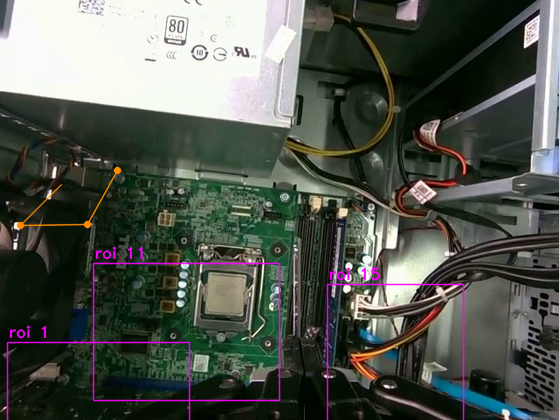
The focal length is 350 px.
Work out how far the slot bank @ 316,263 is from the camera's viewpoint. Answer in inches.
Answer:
The scene depth at the slot bank @ 316,263 is 11 inches.
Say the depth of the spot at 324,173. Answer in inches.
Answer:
Relative to the camera, the spot at 324,173 sits at a depth of 11 inches.
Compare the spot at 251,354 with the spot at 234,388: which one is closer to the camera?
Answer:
In the depth comparison of the spot at 251,354 and the spot at 234,388, the closer one is the spot at 234,388.
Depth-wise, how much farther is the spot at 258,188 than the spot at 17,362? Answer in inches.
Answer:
The additional distance from the camera to the spot at 258,188, beyond the spot at 17,362, is 4 inches.
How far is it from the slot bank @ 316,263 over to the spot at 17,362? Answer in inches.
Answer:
Straight-line distance, the slot bank @ 316,263 to the spot at 17,362: 8 inches.
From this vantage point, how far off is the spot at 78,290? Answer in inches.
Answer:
The camera is separated from the spot at 78,290 by 10 inches.
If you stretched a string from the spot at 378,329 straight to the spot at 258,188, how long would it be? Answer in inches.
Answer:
distance from the spot at 378,329 to the spot at 258,188 is roughly 6 inches
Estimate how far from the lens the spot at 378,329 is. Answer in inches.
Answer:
The distance from the camera to the spot at 378,329 comes out to 11 inches.
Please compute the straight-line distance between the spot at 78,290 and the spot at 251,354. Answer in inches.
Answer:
The spot at 78,290 and the spot at 251,354 sit about 6 inches from each other.
